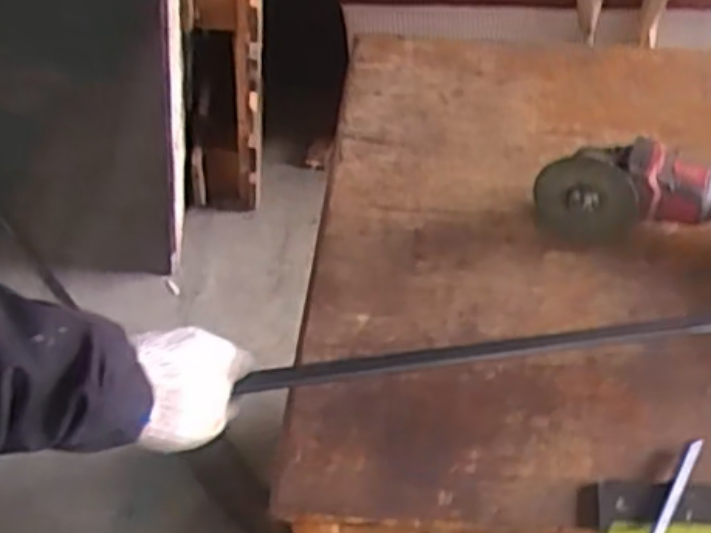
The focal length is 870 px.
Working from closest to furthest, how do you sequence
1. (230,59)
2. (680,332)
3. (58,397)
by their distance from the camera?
(58,397)
(680,332)
(230,59)

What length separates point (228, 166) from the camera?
1925 millimetres

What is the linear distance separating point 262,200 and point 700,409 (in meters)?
1.355

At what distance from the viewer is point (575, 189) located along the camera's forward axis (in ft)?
2.796

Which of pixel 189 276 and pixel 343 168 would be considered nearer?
pixel 343 168

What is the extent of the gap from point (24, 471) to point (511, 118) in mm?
1109

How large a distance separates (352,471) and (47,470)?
3.434 feet

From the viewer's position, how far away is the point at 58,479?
5.292 feet

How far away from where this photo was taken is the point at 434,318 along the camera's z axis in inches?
32.56

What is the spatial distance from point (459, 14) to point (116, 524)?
1.166 metres

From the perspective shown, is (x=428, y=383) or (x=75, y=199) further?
(x=75, y=199)

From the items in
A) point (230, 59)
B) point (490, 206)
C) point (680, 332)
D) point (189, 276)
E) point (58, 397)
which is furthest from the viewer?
point (189, 276)

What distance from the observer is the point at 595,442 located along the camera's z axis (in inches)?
29.21

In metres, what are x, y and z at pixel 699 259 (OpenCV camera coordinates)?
(0.348, -0.008, 0.861)

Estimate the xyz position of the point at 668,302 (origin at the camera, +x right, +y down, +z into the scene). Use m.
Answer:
(0.312, 0.035, 0.846)

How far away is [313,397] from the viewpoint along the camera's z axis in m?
0.797

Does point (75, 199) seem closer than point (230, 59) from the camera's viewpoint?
No

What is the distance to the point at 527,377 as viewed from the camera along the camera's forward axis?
79.4cm

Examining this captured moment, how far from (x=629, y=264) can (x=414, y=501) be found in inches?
13.30

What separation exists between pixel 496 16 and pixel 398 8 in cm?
20.4

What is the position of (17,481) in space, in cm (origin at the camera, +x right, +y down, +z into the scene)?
(-59.6, 38.7, 160.9)

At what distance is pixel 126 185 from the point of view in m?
1.950
